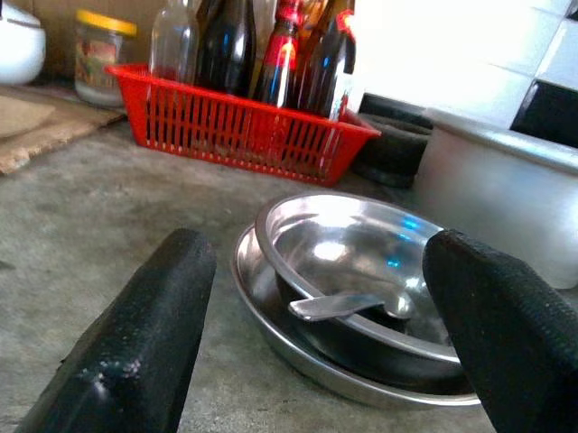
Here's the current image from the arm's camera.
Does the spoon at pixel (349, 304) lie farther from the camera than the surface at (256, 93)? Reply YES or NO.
NO

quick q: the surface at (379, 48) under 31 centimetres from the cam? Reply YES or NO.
NO

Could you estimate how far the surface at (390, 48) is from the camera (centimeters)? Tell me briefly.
It's about 62.9 centimetres away.

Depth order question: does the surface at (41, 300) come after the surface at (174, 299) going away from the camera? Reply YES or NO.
YES

